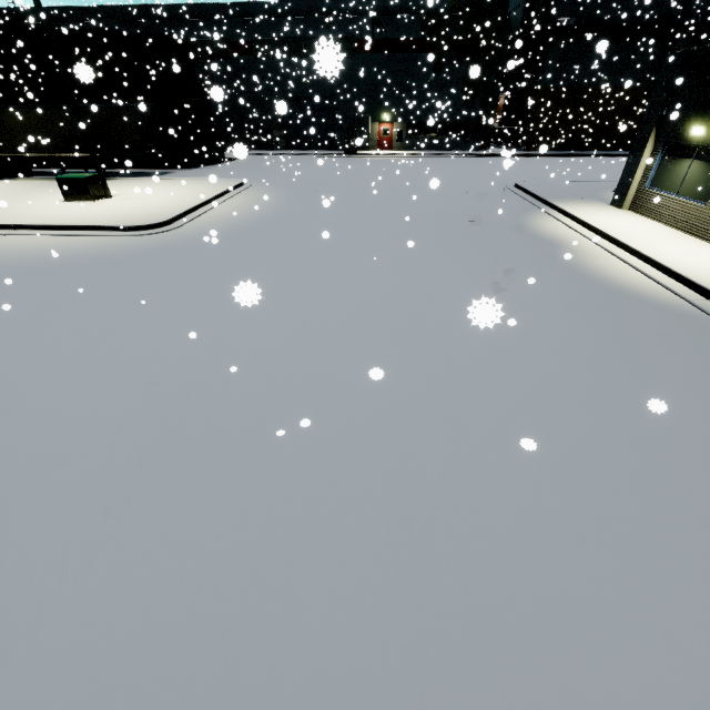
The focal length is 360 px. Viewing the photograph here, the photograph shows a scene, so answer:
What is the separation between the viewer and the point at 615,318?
24.2 ft

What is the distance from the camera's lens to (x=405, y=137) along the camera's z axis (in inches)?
1366

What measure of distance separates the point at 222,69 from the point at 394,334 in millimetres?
38659

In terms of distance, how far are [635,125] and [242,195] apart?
34860 mm

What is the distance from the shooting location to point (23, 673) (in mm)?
2750

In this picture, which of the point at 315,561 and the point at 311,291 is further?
the point at 311,291

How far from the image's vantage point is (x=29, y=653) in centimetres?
285

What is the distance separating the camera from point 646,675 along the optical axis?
272 centimetres

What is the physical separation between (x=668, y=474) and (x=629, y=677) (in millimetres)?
2464

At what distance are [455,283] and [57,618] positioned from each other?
879 centimetres

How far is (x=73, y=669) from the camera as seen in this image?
2.77m

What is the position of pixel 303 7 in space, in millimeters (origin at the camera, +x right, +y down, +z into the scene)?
(-4321, -29130, 29734)

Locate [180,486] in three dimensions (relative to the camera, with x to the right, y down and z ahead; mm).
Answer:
(-2028, 1526, 4121)

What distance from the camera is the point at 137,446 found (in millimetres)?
4629

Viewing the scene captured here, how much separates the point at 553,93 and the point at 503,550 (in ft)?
138

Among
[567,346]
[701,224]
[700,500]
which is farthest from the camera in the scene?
[701,224]

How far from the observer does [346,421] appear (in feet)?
16.3

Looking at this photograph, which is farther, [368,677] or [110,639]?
[110,639]

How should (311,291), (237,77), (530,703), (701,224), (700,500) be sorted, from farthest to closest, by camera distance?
(237,77) → (701,224) → (311,291) → (700,500) → (530,703)

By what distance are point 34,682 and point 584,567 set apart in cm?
469

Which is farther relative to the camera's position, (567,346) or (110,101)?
(110,101)

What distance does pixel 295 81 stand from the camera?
32.8 m

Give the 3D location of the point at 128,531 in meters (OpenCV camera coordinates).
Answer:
(-2.35, 1.83, 3.68)
